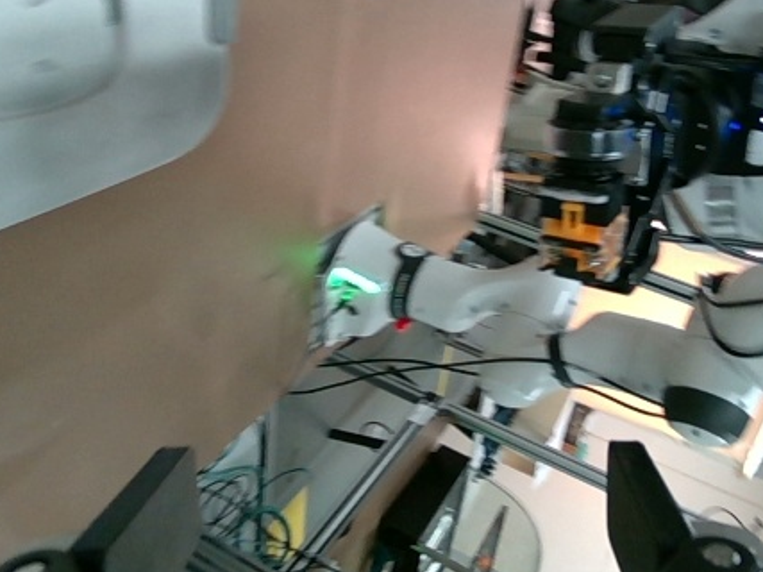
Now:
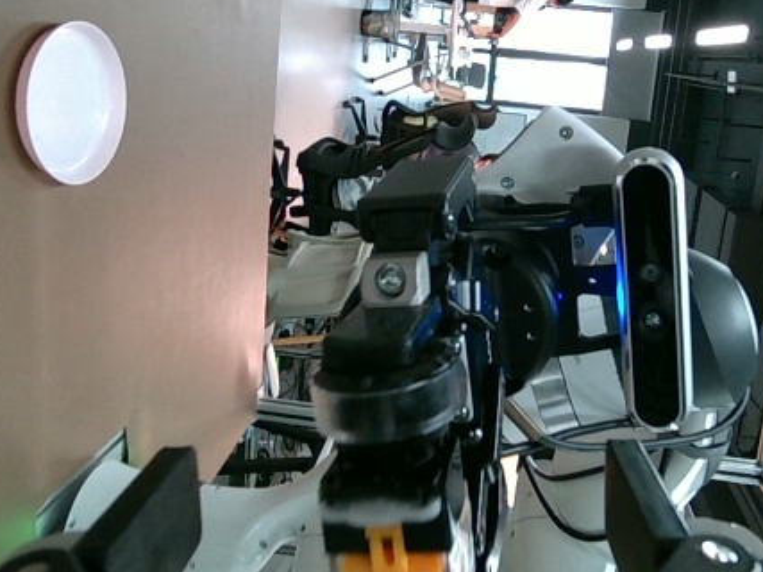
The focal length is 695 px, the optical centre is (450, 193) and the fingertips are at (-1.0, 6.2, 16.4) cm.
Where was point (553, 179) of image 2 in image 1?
[753, 36]
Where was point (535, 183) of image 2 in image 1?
[737, 37]
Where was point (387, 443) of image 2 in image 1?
[583, 160]
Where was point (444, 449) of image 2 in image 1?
[616, 176]
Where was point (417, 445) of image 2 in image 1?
[598, 167]
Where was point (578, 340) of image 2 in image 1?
[743, 164]
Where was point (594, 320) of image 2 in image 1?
[760, 152]
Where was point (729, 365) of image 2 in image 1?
out of view
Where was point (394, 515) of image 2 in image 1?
[579, 197]
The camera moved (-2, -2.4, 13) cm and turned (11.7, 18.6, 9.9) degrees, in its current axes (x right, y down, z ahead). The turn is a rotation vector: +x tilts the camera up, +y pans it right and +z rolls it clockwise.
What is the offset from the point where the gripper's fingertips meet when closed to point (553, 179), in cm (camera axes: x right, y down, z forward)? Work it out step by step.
In image 1: (753, 36)
Lens distortion: small
With the camera's turn undone = (753, 36) rotated by (-11.7, -18.6, -9.9) degrees = (490, 161)
Shift in x = 490 - 553 = -63 px
Pixels from centre = 490 - 450 = 40 px
Depth = (focal length * move right - pixels from centre * move ahead) / shift = (695 * (-2) - 40 * 13) / (-63) = (-1390 - 520) / (-63) = -1910 / (-63) = 30.3 cm
Right of the camera = (x - centre x) * depth / focal length = (553 - 450) * 30.3 / 695 = 4.5 cm
Down from the camera = (y - centre y) * depth / focal length = (179 - 193) * 30.3 / 695 = -0.6 cm
From the fingertips = (right, down, depth) - fingertips = (4.5, -0.6, 30.3) - (-1.0, 6.2, 16.4) = (5.5, -6.8, 13.9) cm
Is that point where the fingertips would close? no
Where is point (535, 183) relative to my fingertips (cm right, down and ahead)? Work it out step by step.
In image 1: (737, 37)
Lens distortion: small
With the camera's turn undone = (737, 37) rotated by (-11.7, -18.6, -9.9) degrees = (477, 164)
Shift in x = 477 - 535 = -58 px
Pixels from centre = 477 - 450 = 27 px
Depth = (focal length * move right - pixels from centre * move ahead) / shift = (695 * (-2) - 27 * 13) / (-58) = (-1390 - 351) / (-58) = -1741 / (-58) = 30.0 cm
Right of the camera = (x - centre x) * depth / focal length = (535 - 450) * 30.0 / 695 = 3.7 cm
Down from the camera = (y - centre y) * depth / focal length = (183 - 193) * 30.0 / 695 = -0.4 cm
From the fingertips = (right, down, depth) - fingertips = (3.7, -0.4, 30.0) - (-1.0, 6.2, 16.4) = (4.7, -6.6, 13.6) cm
Is that point where the fingertips would close? no
